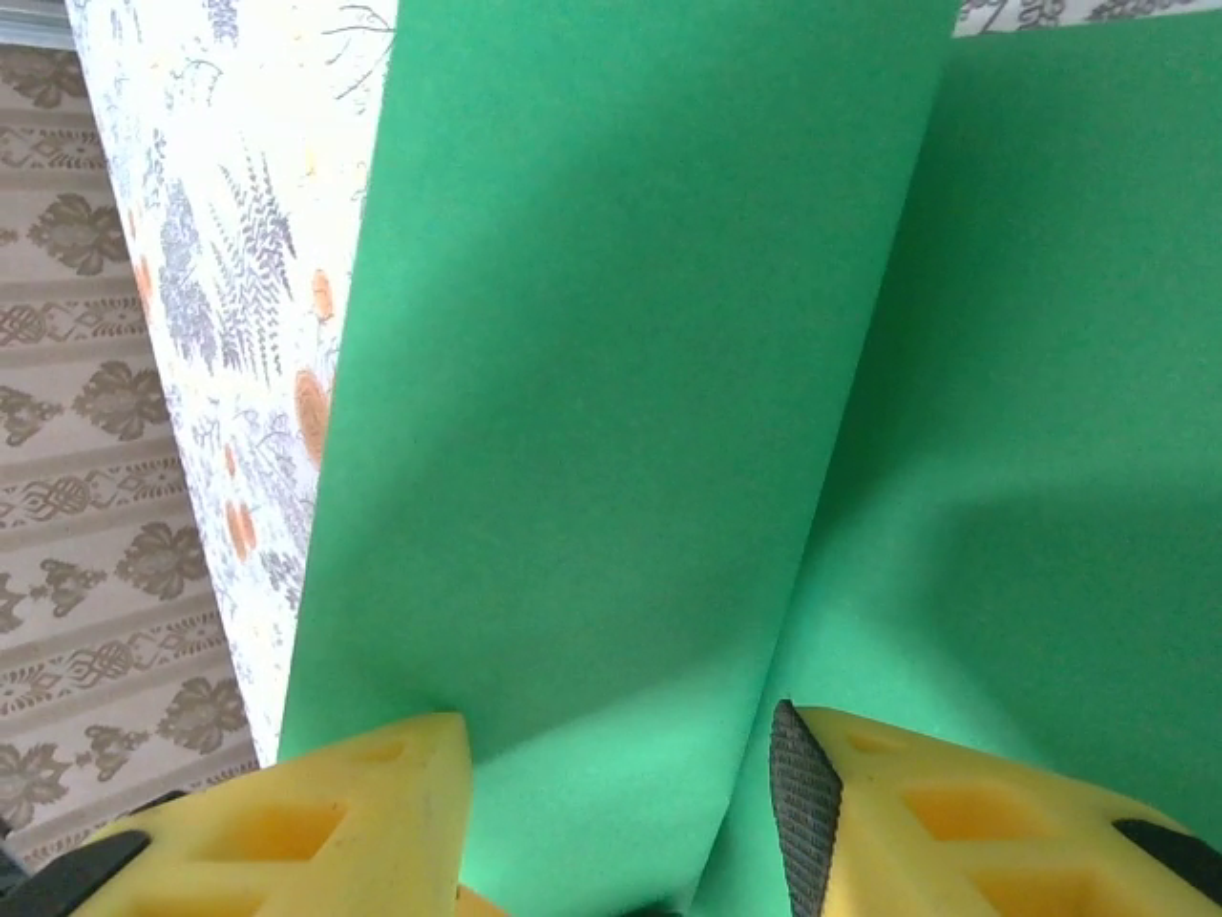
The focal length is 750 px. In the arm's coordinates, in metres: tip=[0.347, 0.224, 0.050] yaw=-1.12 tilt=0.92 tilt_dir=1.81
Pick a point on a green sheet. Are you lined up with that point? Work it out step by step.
Green sheet: at (634, 209)
Where the gripper would land, going straight down: (704, 701)
Offset right in the picture ≈ 0.004 m
Offset up in the picture ≈ 0.064 m
Picture right, in the arm's axes = (cos(yaw), sin(yaw)) = (cos(-1.12), sin(-1.12)) = (0.436, -0.900)
Picture up, in the arm's axes = (-sin(yaw), cos(yaw)) = (0.900, 0.436)
Move = offset right × picture right + offset up × picture up = 0.004 × (0.436, -0.900) + 0.064 × (0.900, 0.436) = (0.059, 0.024) m
New position = tip + move = (0.347, 0.224) + (0.059, 0.024) = (0.406, 0.248) m
Distance to move = √(0.059² + 0.024²) = 0.064 m
Lined up (within 0.02 m)? 0.064 ≥ 0.02, so no
